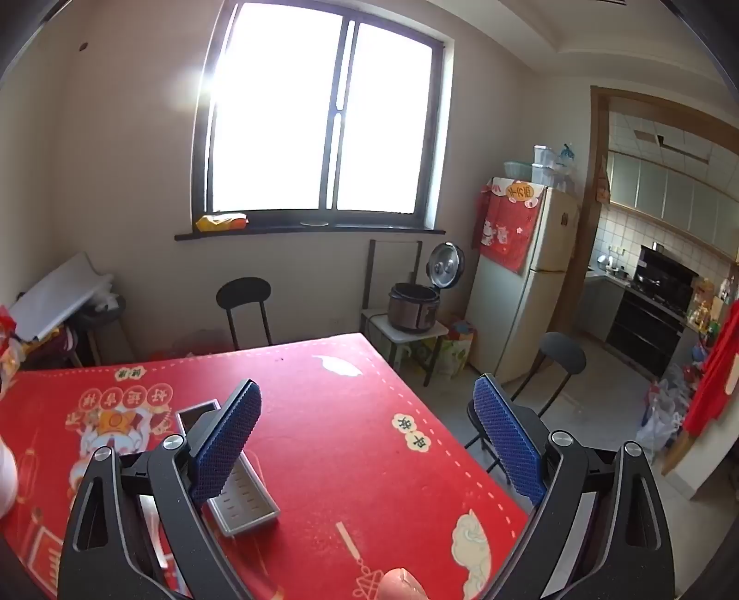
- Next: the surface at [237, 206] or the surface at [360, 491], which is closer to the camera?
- The surface at [360, 491]
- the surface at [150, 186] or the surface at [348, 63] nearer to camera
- The surface at [150, 186]
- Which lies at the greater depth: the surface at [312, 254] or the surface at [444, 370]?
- The surface at [444, 370]
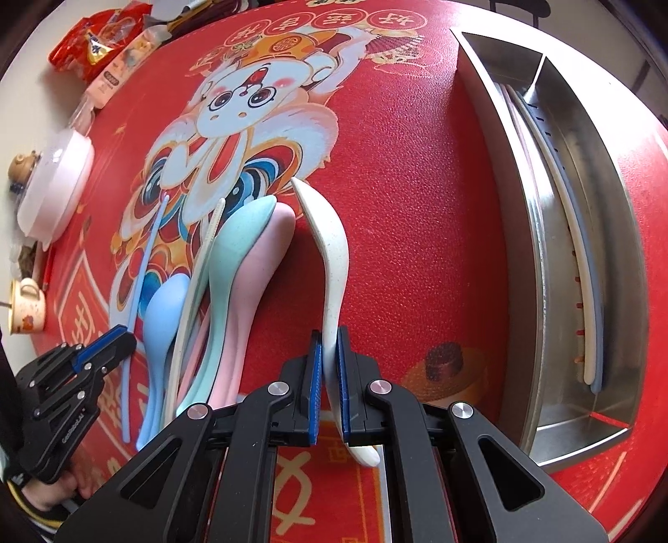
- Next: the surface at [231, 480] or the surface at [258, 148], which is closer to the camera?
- The surface at [231, 480]
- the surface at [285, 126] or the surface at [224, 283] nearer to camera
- The surface at [224, 283]
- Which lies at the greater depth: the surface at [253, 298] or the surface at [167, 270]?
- The surface at [167, 270]
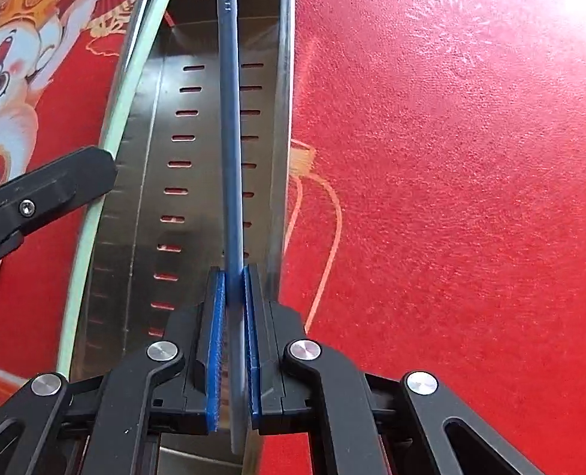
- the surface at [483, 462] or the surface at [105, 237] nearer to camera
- The surface at [483, 462]
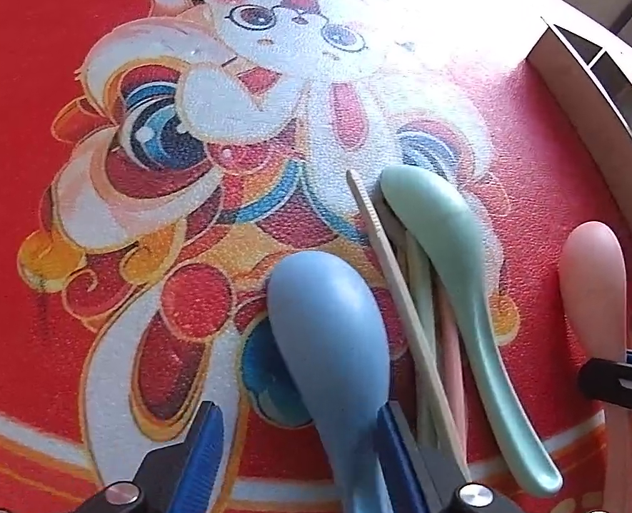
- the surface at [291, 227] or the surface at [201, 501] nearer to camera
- The surface at [201, 501]
